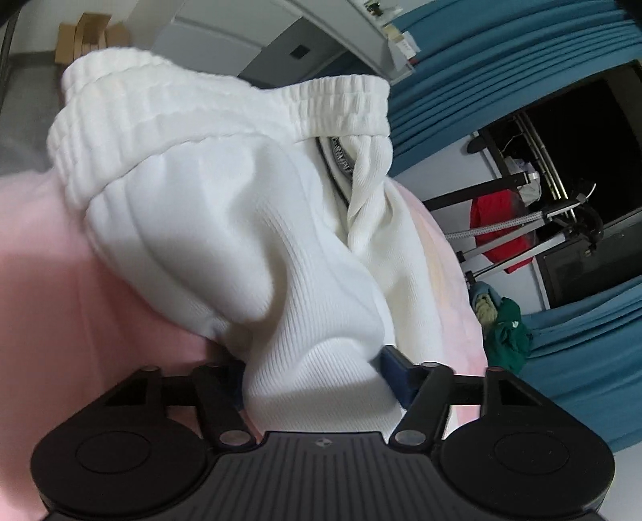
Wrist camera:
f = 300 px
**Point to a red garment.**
(x=489, y=208)

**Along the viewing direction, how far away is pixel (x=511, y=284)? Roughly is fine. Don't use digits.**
One hundred forty-five centimetres.

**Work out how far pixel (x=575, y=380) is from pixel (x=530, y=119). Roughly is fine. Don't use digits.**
One hundred seventy-one centimetres.

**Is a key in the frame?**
No.

